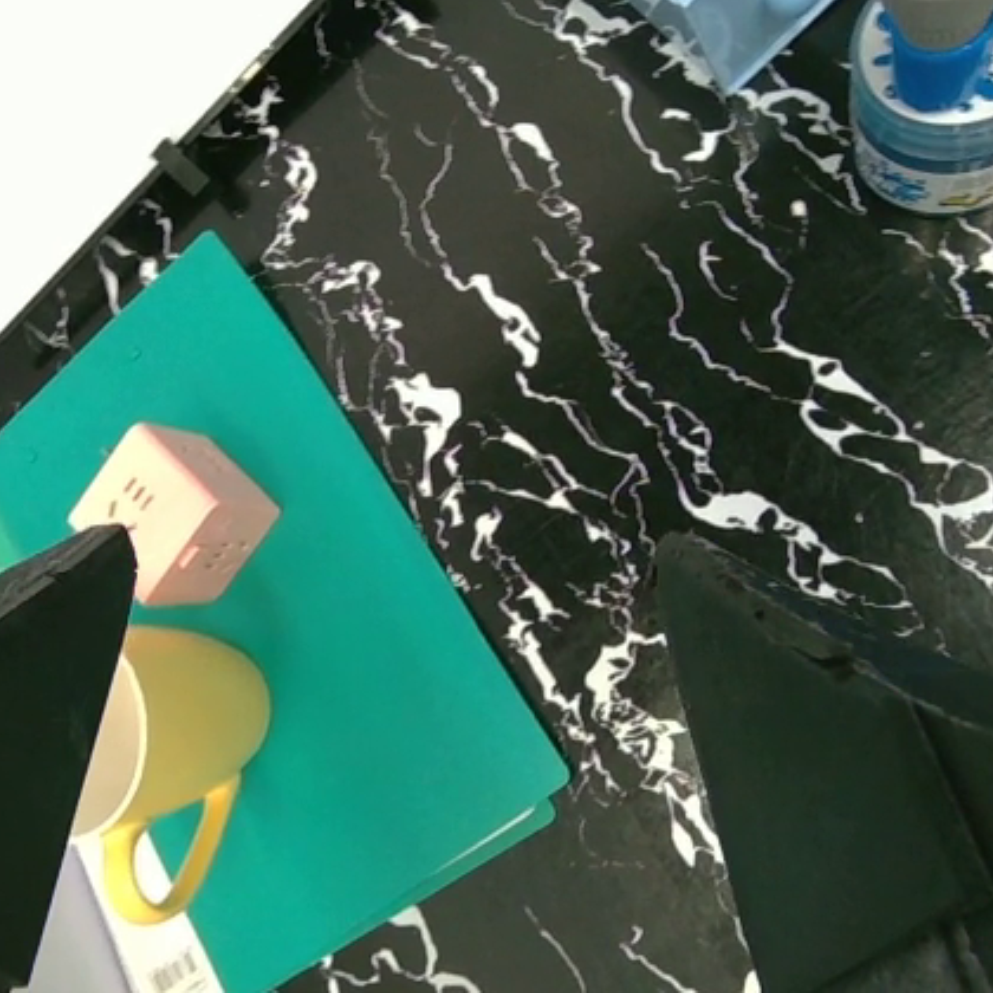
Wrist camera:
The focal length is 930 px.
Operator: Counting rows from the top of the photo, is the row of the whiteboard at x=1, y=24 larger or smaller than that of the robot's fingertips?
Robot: smaller
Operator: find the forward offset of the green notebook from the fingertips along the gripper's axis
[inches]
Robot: 4.3in
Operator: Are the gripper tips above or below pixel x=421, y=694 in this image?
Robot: above
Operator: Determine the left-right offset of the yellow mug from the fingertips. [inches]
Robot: left: 3.3in
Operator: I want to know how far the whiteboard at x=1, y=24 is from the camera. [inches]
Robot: 18.0in
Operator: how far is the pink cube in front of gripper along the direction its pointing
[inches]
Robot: 6.0in
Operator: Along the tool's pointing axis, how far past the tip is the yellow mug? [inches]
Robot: 2.5in
